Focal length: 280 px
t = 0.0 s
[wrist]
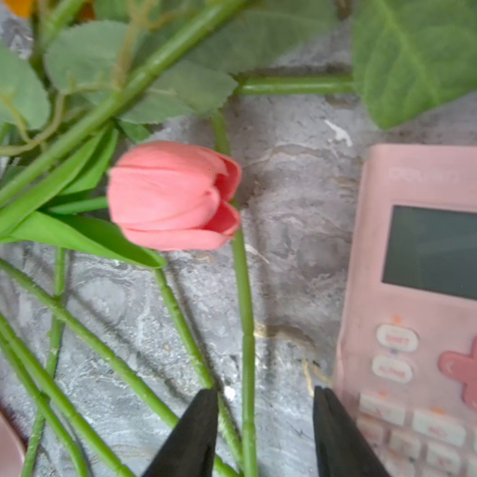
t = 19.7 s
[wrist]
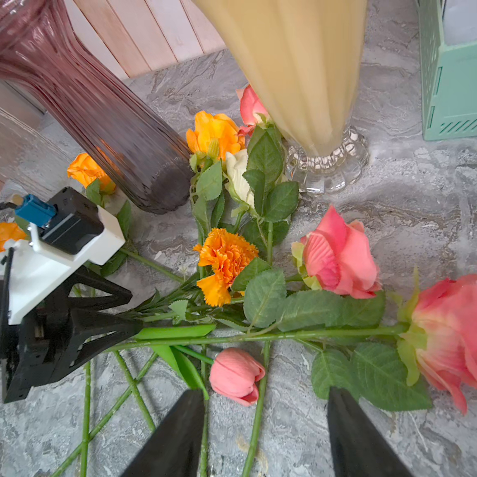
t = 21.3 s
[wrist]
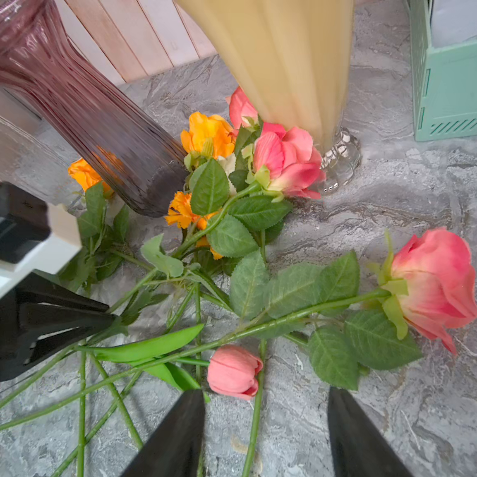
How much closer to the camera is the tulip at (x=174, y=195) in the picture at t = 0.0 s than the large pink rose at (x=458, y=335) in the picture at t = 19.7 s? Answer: 6.2 cm
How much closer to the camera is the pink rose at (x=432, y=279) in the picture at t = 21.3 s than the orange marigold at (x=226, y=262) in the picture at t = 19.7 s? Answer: 6.9 cm
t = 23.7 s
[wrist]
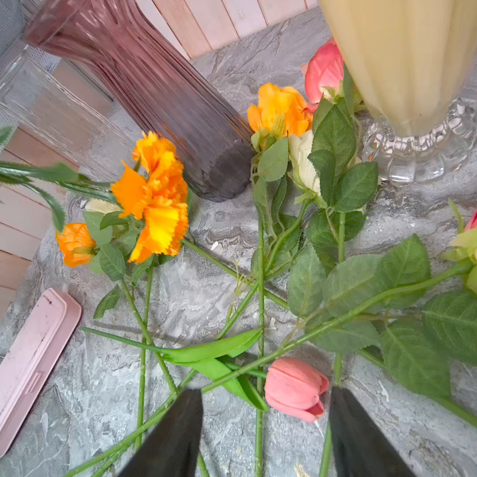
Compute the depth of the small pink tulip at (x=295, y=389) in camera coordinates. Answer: 19.8 cm
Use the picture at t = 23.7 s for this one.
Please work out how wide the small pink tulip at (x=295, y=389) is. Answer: 4.2 cm
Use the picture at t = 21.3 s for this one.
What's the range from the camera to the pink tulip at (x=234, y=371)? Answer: 23.1 cm
